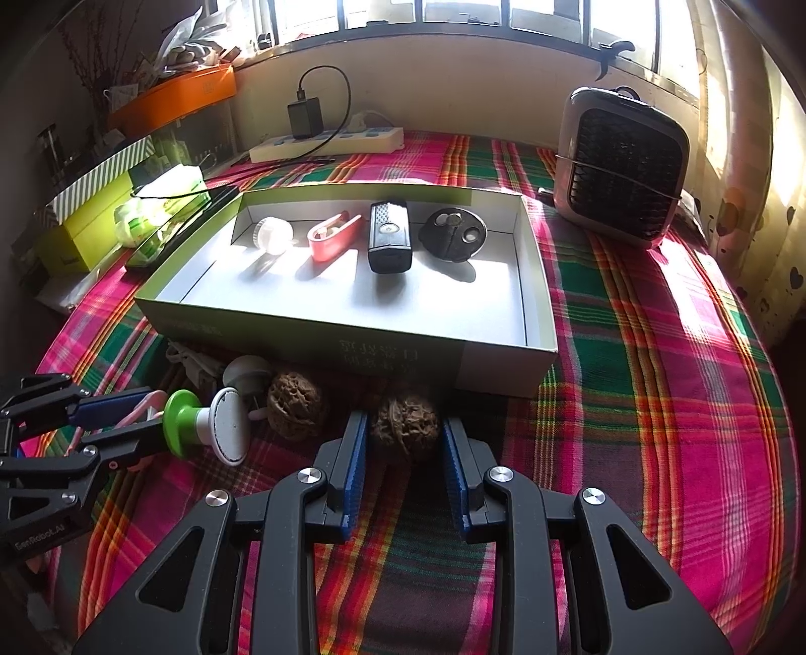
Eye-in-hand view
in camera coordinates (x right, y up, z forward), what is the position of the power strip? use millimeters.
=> (-106, 287, 383)
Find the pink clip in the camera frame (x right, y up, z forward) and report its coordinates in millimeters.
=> (-47, 68, 203)
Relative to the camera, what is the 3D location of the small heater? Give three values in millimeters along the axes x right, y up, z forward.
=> (176, 137, 171)
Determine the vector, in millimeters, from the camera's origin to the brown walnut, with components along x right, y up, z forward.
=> (2, -32, 106)
